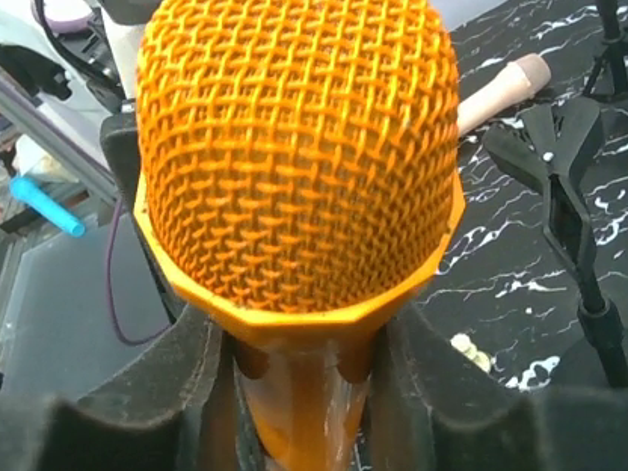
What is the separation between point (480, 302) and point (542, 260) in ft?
0.237

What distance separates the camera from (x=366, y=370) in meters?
0.115

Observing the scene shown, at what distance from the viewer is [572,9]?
75.5cm

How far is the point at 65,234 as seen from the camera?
1.067 metres

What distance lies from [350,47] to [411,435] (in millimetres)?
48

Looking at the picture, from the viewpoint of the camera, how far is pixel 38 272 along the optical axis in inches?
40.91

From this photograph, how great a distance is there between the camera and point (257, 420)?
0.351 ft

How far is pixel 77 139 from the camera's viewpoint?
3.137ft

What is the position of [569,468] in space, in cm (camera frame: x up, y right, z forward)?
(-1.3, 1.4, 3.3)

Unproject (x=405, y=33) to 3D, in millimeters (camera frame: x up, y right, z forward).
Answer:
(27, 12, 79)

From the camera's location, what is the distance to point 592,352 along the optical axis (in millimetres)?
490

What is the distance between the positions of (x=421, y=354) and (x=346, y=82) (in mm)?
44

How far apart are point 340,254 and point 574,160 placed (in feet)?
0.654

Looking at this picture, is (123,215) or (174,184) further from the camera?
(123,215)

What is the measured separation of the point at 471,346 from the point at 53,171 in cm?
87.3

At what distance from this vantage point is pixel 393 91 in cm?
7.6

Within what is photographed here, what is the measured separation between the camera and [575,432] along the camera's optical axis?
0.033 metres

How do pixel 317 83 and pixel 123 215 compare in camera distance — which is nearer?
pixel 317 83

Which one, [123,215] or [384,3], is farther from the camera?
[123,215]

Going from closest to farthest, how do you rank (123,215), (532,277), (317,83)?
1. (317,83)
2. (532,277)
3. (123,215)

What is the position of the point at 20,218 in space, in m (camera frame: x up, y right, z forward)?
(0.034, -0.576, 1.160)

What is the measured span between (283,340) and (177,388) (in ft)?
0.062

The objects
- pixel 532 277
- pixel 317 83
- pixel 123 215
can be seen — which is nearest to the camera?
pixel 317 83
